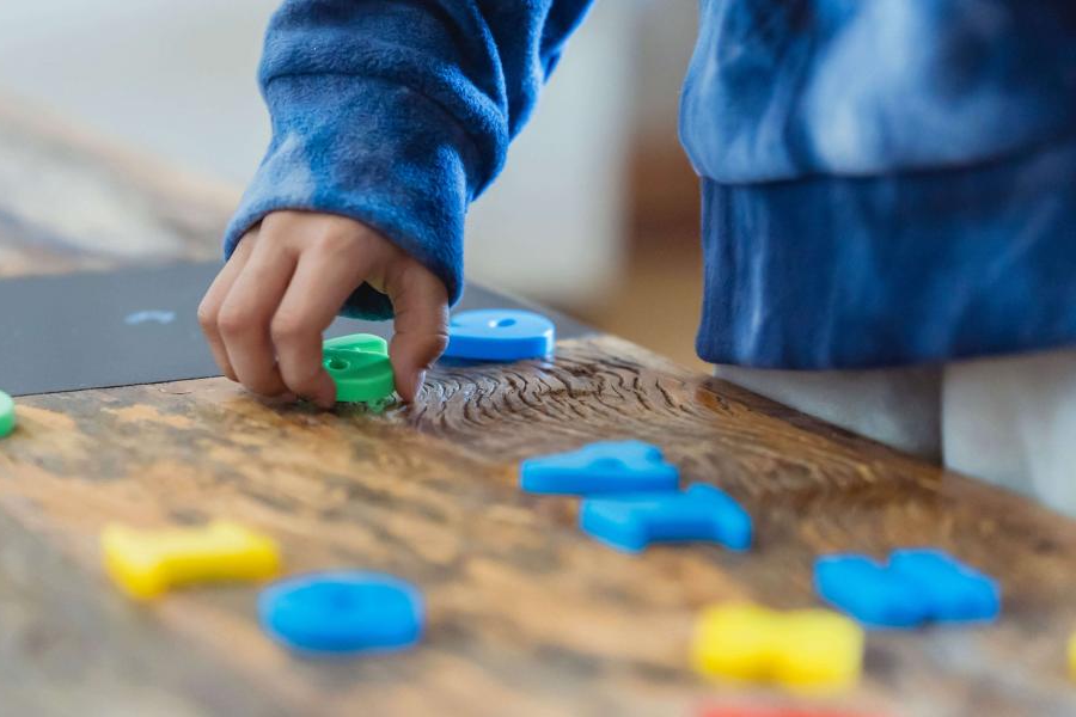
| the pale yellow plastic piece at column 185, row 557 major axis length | 4.5 cm. |
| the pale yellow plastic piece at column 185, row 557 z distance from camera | 72.6 cm. |
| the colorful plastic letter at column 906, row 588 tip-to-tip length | 4.9 cm. |
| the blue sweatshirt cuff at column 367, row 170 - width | 7.7 cm. |
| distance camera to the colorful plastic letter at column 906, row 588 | 71.4 cm. |
